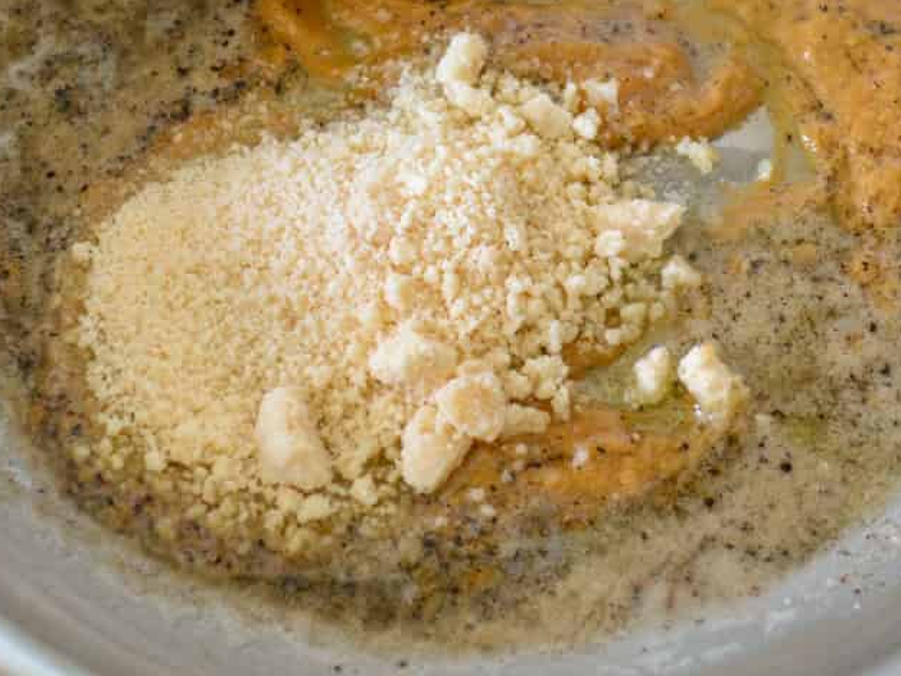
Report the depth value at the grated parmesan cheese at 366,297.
About 46.6 cm from the camera.

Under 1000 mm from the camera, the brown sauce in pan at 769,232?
yes

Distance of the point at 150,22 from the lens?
Around 51.4 cm.

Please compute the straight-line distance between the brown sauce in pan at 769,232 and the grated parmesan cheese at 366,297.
Around 7.7 cm.

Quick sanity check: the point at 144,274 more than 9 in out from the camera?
yes

